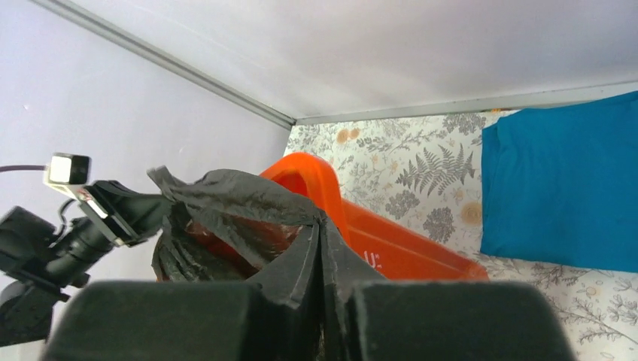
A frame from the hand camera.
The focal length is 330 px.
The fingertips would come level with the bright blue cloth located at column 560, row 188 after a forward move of 7.5 in.
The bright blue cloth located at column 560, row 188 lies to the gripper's right.
